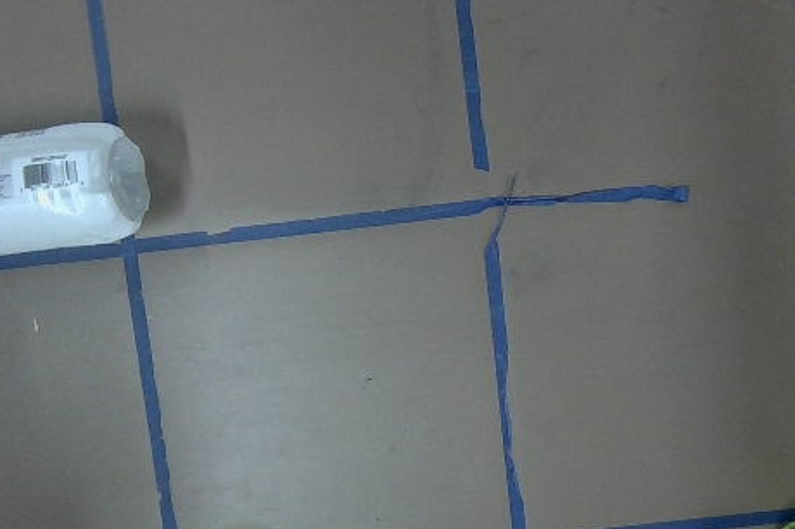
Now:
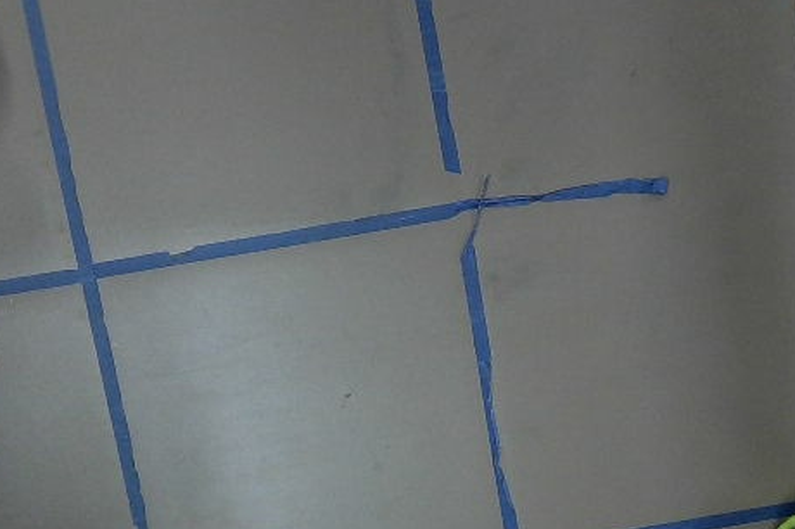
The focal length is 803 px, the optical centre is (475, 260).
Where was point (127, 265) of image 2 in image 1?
[166, 242]
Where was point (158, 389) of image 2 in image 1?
[188, 362]
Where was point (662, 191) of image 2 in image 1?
[683, 198]
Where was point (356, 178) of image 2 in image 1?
[389, 171]
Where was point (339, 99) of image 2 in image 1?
[377, 94]
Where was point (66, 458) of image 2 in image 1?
[98, 423]
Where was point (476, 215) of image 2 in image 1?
[501, 212]
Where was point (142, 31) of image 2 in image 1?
[194, 21]
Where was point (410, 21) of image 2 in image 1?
[449, 23]
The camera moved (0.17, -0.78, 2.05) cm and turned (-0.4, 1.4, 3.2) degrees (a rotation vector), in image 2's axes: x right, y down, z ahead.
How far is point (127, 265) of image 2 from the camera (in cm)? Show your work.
Same point in image 1: (166, 242)
Lens distortion: small
Corrected for the turn = (166, 242) rotated by (0.4, -1.4, -3.2) degrees = (143, 254)
Parallax in x = 143 - 127 = 16 px
Pixels from centre = 143 - 475 = -332 px
Depth = (focal length · move right - pixels from centre · move ahead) / parallax = (803 · 0.17 - (-332) · 2.05) / 16 = (136.51 - (-680.6)) / 16 = 817.11 / 16 = 51.1 cm
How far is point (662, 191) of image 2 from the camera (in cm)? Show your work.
Same point in image 1: (683, 198)
Lens distortion: small
Corrected for the turn = (683, 198) rotated by (0.4, -1.4, -3.2) degrees = (658, 182)
Parallax in y = 182 - 191 = -9 px, too small to triangulate
Depth by eye ≈ 52.3 cm
